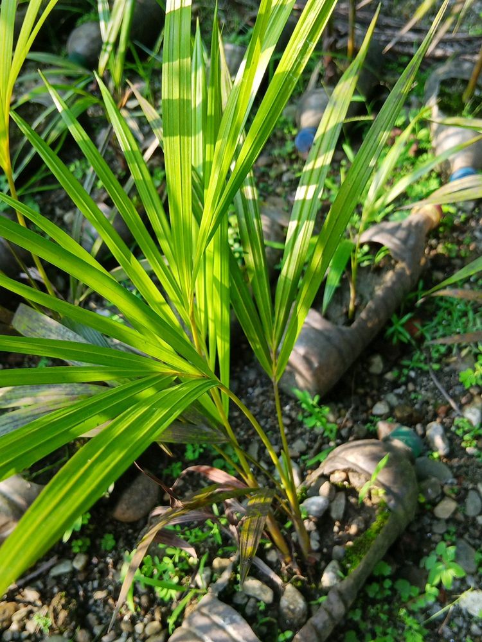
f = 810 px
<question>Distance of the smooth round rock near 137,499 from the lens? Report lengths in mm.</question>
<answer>About 942mm.</answer>
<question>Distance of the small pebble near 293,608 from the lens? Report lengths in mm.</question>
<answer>About 825mm.</answer>
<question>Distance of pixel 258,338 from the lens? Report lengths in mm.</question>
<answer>About 726mm.</answer>
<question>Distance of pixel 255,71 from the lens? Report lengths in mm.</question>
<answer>About 600mm.</answer>
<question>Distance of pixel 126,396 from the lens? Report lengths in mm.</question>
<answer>About 601mm.</answer>
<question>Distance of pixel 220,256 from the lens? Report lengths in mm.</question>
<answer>About 695mm.</answer>
